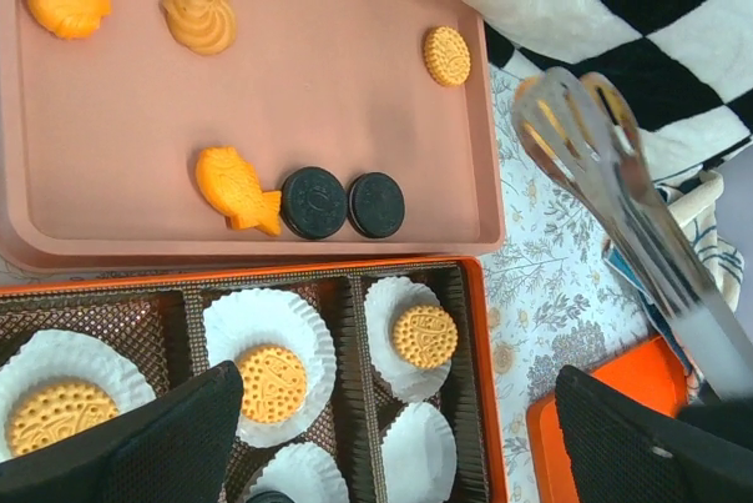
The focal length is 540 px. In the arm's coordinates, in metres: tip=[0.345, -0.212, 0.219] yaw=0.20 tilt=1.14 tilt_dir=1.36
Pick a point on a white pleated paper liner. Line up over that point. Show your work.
White pleated paper liner: pixel (419, 462)
Where the gripper would land: (171, 368)
Error right in the picture ≈ 0.191 m
Error up in the picture ≈ -0.072 m
Picture right, in the arm's axes = (cos(yaw), sin(yaw)) = (cos(0.20), sin(0.20)) = (0.980, 0.199)
Picture up, in the arm's axes = (-sin(yaw), cos(yaw)) = (-0.199, 0.980)
Move = error right · picture right + error up · picture up = 0.191 · (0.980, 0.199) + (-0.072) · (-0.199, 0.980) = (0.202, -0.033) m
New position = tip + move = (0.345, -0.212) + (0.202, -0.033) = (0.547, -0.245) m
Distance to move = √(0.202² + (-0.033)²) = 0.205 m
Lined up already (within 0.02 m)? 0.205 ≥ 0.02, so no
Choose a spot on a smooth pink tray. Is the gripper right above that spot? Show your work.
Smooth pink tray: pixel (126, 125)
Where the gripper would land: (171, 368)
Error right in the picture ≈ -0.032 m
Error up in the picture ≈ 0.131 m
Picture right, in the arm's axes = (cos(yaw), sin(yaw)) = (cos(0.20), sin(0.20)) = (0.980, 0.199)
Picture up, in the arm's axes = (-sin(yaw), cos(yaw)) = (-0.199, 0.980)
Move = error right · picture right + error up · picture up = -0.032 · (0.980, 0.199) + 0.131 · (-0.199, 0.980) = (-0.057, 0.122) m
New position = tip + move = (0.345, -0.212) + (-0.057, 0.122) = (0.288, -0.090) m
Distance to move = √((-0.057)² + 0.122²) = 0.135 m
Lined up (within 0.02 m)? 0.135 ≥ 0.02, so no
